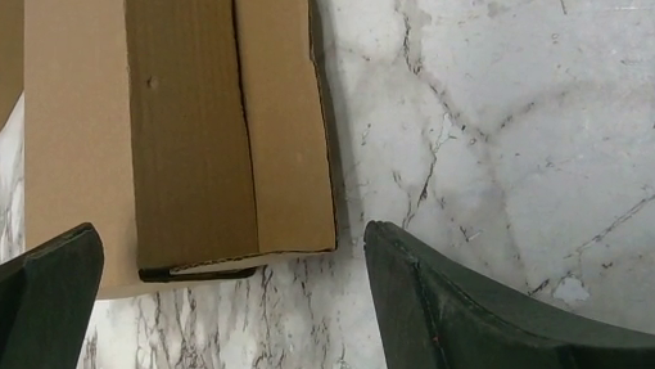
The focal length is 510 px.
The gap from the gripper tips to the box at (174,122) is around 4.8 cm.
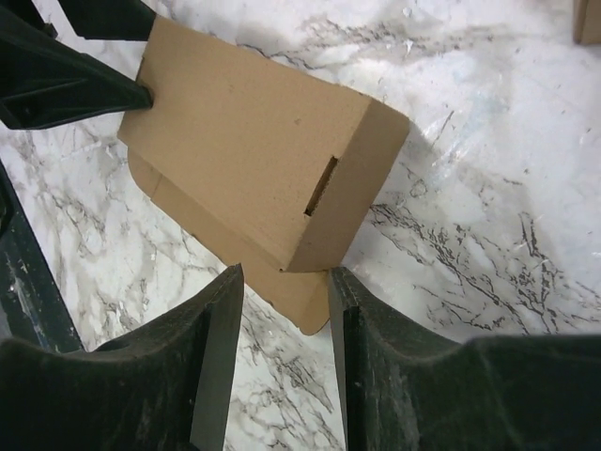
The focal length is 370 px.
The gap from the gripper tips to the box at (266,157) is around 6.8 cm.
